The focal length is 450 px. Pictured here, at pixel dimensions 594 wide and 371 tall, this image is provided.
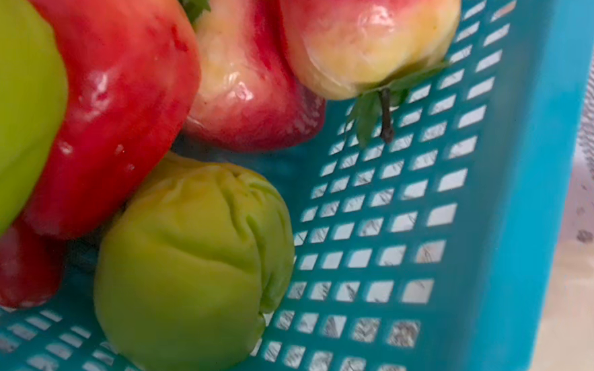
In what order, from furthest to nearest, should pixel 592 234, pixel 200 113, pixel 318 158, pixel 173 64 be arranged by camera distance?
1. pixel 592 234
2. pixel 318 158
3. pixel 200 113
4. pixel 173 64

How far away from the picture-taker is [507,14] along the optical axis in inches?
5.50

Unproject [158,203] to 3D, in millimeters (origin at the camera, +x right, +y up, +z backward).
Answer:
(-36, -4, -112)

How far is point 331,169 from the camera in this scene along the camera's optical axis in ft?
0.58

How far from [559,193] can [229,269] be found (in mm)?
77

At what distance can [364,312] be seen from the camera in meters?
0.11

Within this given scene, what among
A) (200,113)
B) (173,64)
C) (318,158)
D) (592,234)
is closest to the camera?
(173,64)

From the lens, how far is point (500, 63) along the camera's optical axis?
0.422ft

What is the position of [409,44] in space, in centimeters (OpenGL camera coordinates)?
(3.1, 3.7, -13.1)

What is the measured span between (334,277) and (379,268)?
1.8 centimetres

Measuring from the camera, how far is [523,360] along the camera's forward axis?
0.293 feet

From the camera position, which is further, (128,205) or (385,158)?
(385,158)

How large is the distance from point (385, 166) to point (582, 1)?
0.07 meters

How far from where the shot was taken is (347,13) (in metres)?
0.13

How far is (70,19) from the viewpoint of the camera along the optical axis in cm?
9.5

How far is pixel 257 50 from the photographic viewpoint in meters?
0.14

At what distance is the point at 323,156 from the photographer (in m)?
0.19

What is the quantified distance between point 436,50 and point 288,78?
0.05 meters

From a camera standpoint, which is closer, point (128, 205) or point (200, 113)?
point (128, 205)

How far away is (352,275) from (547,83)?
0.216 ft

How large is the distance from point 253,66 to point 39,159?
0.241 feet

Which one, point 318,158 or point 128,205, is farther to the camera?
point 318,158

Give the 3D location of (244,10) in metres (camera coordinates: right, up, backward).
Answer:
(-0.018, 0.052, -0.145)
